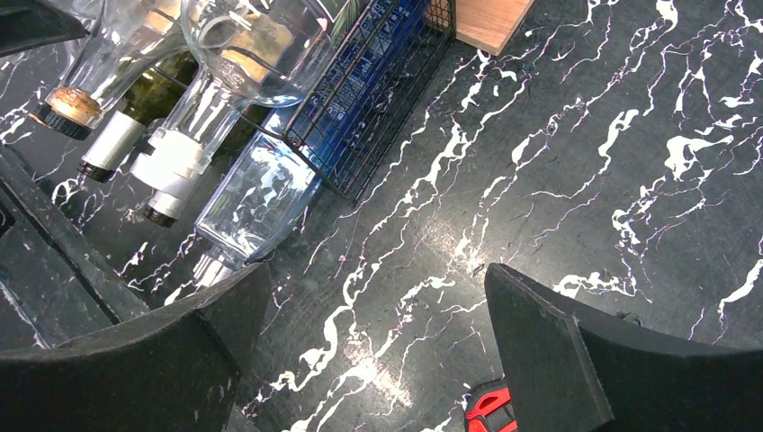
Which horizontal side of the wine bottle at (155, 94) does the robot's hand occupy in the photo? Right.
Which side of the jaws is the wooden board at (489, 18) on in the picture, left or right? Right.
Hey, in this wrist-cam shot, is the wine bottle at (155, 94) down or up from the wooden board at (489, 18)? Down.
